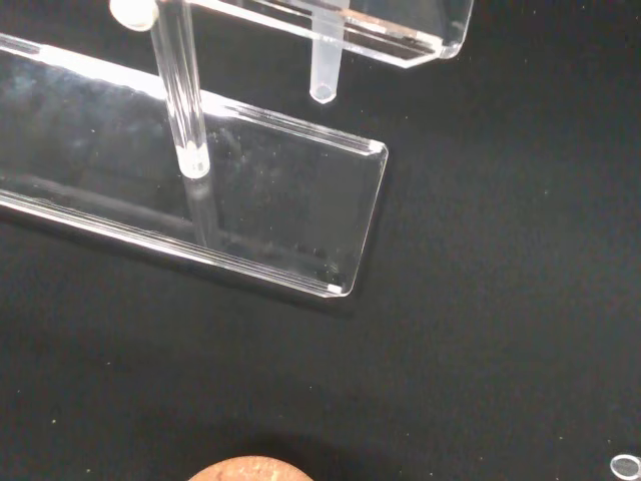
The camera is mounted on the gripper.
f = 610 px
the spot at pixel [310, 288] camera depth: 31 cm
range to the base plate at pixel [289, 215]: 33 cm
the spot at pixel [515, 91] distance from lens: 38 cm
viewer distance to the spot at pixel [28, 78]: 35 cm
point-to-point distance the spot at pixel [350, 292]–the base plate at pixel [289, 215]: 5 cm
